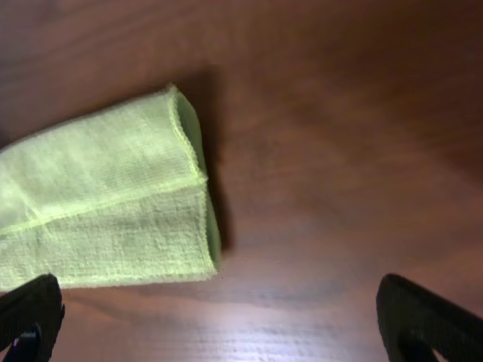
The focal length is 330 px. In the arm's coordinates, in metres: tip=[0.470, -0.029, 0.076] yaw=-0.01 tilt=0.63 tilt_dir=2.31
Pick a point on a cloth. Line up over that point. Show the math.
Cloth: pixel (84, 202)
Spot straight below the gripper: (288, 248)
Offset right in the picture ≈ -0.137 m
Offset up in the picture ≈ 0.022 m
Picture right, in the arm's axes = (cos(yaw), sin(yaw)) = (cos(-0.01), sin(-0.01)) = (1.000, -0.010)
Picture up, in the arm's axes = (-sin(yaw), cos(yaw)) = (0.010, 1.000)
Move = offset right × picture right + offset up × picture up = -0.137 × (1.000, -0.010) + 0.022 × (0.010, 1.000) = (-0.137, 0.023) m
Target = tip + move = (0.470, -0.029) + (-0.137, 0.023) = (0.333, -0.006) m
Distance to move = √((-0.137)² + 0.023²) = 0.139 m
Already lined up (within 0.02 m)? 0.139 ≥ 0.02, so no
